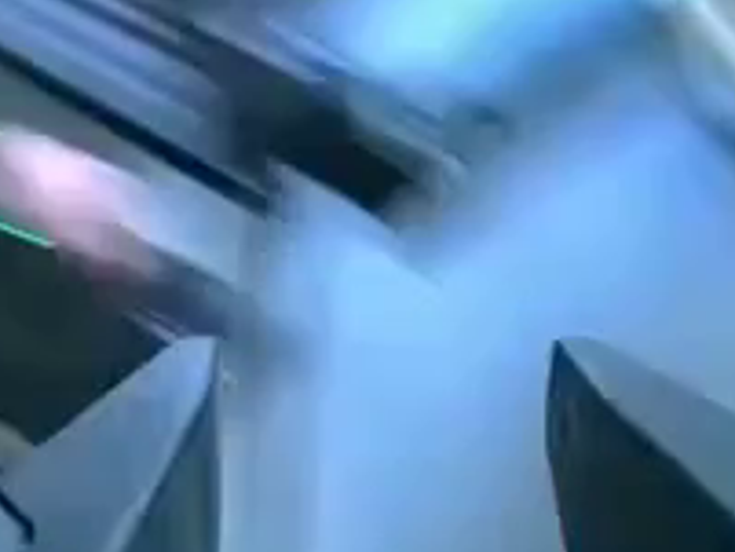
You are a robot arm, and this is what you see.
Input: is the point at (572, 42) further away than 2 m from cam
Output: no
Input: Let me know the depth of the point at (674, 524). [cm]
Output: Somewhere near 8.2 cm.
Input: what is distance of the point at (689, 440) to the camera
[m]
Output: Estimated at 0.085 m.
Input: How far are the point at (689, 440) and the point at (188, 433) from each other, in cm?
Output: ~3.5 cm
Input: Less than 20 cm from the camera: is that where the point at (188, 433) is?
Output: yes
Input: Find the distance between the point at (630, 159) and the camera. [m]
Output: The point at (630, 159) sits about 0.650 m away.
